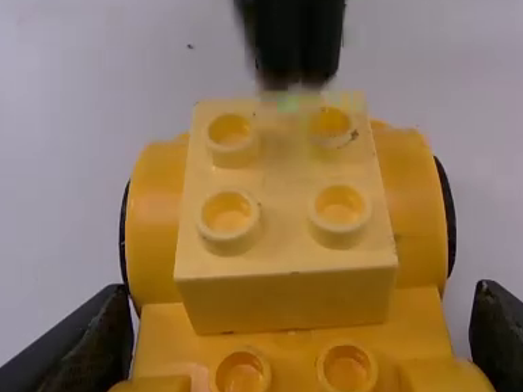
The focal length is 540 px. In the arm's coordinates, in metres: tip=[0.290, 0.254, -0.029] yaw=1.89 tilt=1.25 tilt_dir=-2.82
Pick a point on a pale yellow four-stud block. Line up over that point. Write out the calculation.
Pale yellow four-stud block: pixel (287, 300)
Where the gripper would land: (304, 313)
Offset right in the image ≈ -0.002 m
Offset up in the image ≈ -0.007 m (as if seen from straight overhead; perspective puts the point's pixel above the landing spot)
Image right, in the arm's axes = (cos(yaw), sin(yaw)) = (cos(1.89), sin(1.89)) = (-0.314, 0.949)
Image up, in the arm's axes = (-sin(yaw), cos(yaw)) = (-0.949, -0.314)
Move = offset right * image right + offset up * image up = -0.002 * (-0.314, 0.949) + (-0.007) * (-0.949, -0.314) = (0.007, 0.000) m
New position = tip + move = (0.290, 0.254) + (0.007, 0.000) = (0.297, 0.254) m
Length of the move = sqrt(0.007^2 + 0.000^2) = 0.007 m
Lined up already (within 0.02 m)? 0.007 < 0.02, so yes
